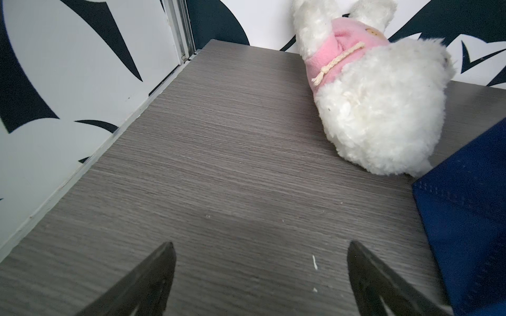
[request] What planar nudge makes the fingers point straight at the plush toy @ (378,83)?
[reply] 10 cm right, 7 cm up
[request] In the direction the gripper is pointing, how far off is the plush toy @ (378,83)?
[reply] About 9 cm
